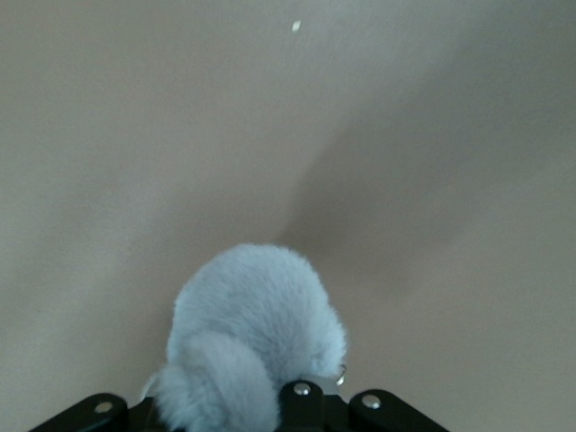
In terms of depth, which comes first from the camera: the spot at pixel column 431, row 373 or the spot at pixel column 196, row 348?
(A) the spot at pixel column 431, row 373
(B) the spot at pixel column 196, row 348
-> (B)
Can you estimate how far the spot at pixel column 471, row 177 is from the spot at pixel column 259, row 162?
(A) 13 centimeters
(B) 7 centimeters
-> (A)
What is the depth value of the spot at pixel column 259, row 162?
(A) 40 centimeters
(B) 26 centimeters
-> (B)
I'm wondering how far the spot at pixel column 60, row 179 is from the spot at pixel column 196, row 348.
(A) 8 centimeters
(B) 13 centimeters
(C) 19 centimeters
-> (C)
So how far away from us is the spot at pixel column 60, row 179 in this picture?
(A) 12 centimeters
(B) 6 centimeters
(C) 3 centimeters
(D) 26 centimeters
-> (D)
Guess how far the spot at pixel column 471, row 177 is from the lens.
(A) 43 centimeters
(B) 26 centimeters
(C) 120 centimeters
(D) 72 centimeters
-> (B)
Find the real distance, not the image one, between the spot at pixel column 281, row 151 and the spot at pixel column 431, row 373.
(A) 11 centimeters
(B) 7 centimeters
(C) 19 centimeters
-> (C)
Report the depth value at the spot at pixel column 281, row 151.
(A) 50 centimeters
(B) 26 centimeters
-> (B)
